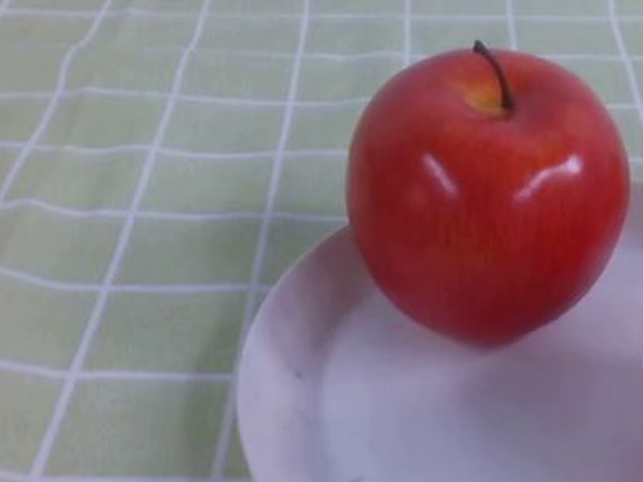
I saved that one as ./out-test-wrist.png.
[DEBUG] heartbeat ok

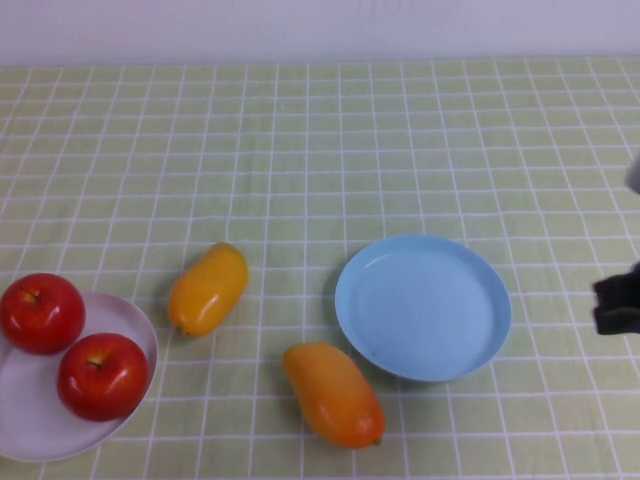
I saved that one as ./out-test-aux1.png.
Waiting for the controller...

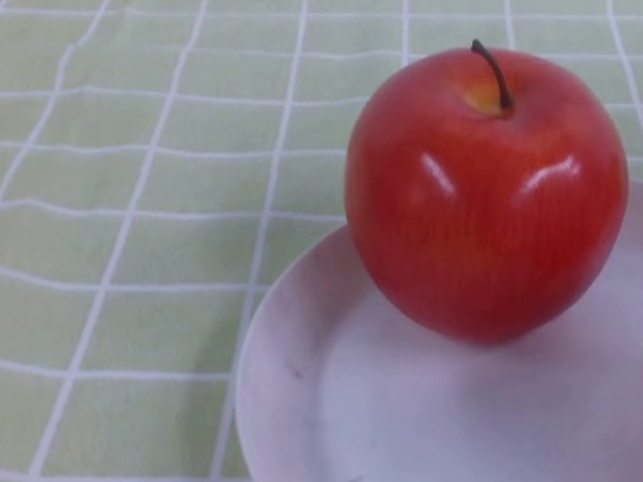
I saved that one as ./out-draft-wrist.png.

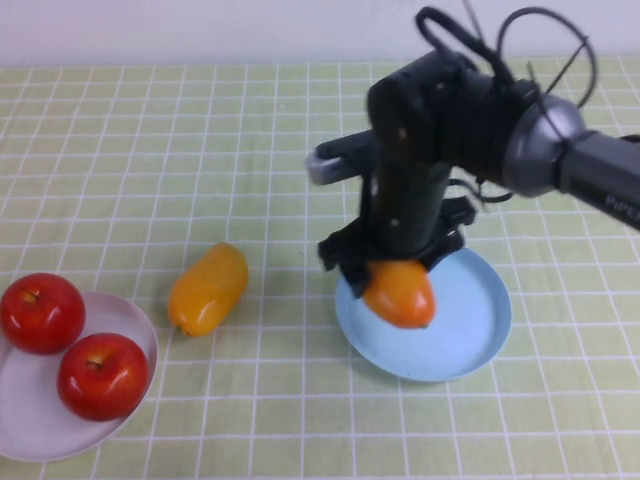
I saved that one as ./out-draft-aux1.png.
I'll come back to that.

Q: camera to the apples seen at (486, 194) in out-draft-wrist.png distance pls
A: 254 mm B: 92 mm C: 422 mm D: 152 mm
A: A: 254 mm
